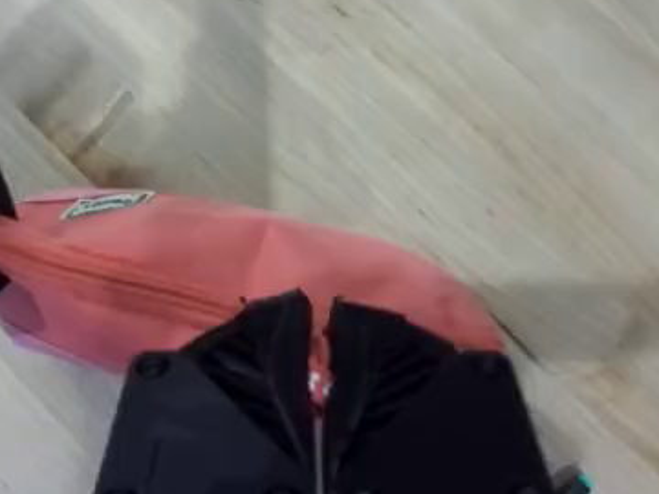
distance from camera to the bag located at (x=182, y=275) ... 238 mm
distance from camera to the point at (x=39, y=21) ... 340 mm
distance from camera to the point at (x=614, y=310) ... 305 mm
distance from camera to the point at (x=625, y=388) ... 301 mm
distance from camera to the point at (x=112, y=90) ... 333 mm
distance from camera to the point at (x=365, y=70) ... 324 mm
